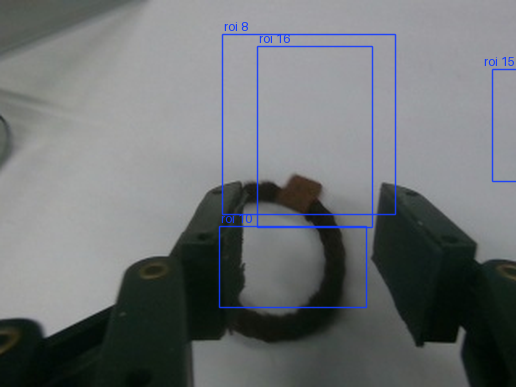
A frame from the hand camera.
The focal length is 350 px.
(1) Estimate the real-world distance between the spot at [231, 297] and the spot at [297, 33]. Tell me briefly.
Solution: About 0.166 metres apart.
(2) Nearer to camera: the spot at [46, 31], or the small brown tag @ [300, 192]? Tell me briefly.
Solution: The closer one is the small brown tag @ [300, 192].
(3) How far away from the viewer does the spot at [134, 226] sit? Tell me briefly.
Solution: Depth: 0.148 metres.
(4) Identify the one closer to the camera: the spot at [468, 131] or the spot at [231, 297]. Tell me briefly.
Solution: It's the spot at [231, 297].
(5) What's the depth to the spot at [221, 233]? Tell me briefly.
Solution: It's roughly 0.077 metres from the lens.
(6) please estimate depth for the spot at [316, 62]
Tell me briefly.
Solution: The depth is 0.185 metres.
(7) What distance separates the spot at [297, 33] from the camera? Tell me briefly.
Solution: That's 0.198 metres.
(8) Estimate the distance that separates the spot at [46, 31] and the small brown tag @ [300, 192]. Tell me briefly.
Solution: Approximately 0.195 metres.
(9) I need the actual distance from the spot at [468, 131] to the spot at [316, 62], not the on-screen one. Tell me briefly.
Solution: That's roughly 0.083 metres.
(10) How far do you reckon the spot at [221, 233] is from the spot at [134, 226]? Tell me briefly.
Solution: ~0.082 metres
